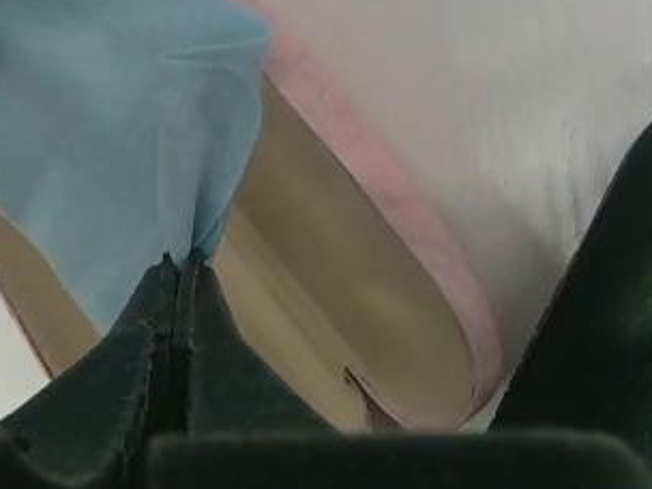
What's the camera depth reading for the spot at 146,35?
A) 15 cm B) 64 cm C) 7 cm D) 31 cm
A)
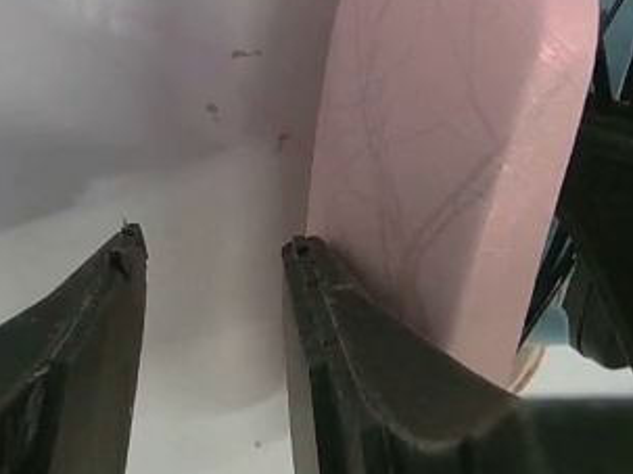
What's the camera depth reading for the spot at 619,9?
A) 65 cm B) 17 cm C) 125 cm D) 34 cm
B)
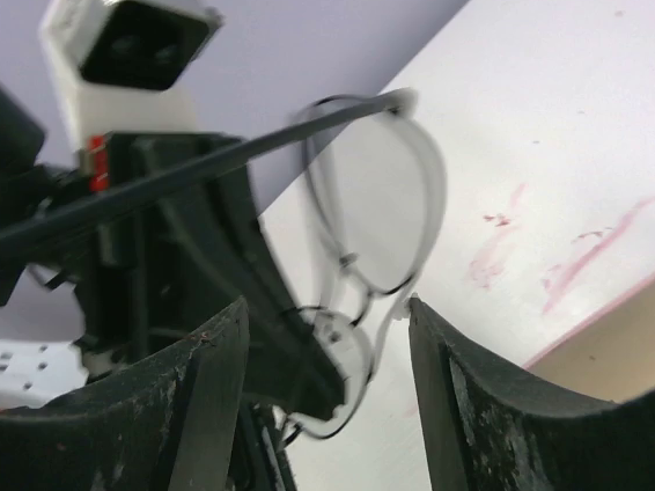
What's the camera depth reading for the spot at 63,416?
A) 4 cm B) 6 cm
B)
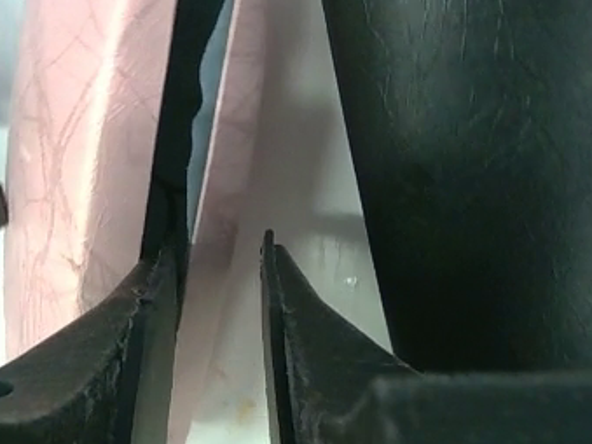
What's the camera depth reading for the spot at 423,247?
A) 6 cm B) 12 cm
B)
